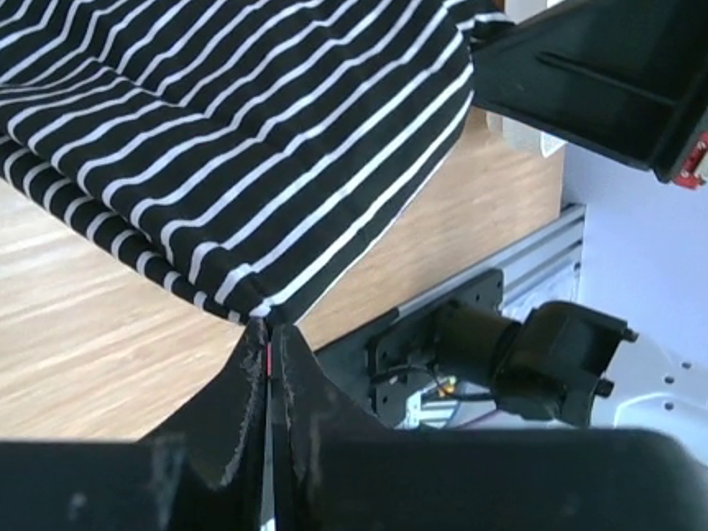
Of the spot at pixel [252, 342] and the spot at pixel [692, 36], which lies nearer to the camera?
The spot at pixel [252, 342].

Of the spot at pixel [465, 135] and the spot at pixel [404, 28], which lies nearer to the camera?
The spot at pixel [404, 28].

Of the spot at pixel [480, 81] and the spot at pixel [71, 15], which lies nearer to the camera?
The spot at pixel [71, 15].

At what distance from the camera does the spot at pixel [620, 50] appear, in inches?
8.9 in.

